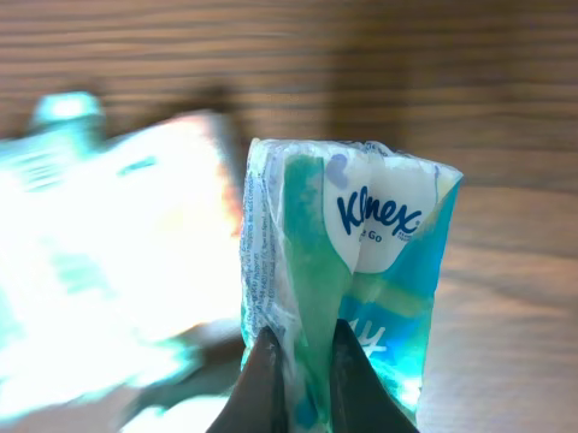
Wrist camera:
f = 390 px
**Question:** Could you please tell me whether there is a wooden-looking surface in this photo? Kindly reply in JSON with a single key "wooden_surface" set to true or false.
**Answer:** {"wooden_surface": true}

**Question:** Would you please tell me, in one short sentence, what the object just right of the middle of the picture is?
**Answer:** It is a white, green and blue plastic packet that looks like a tissue pack.

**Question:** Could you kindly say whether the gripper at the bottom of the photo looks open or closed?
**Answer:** Nearly closed, fingertips close together

**Question:** The surface at <549, 223> is how far from the camera?
**Answer:** The surface at <549, 223> has a depth from the camera of 0.145 metres.

**Question:** If I'm looking through this camera, how far away is the point at <82, 265>?
**Answer:** The estimated depth of the point at <82, 265> from the camera is 0.150 metres.

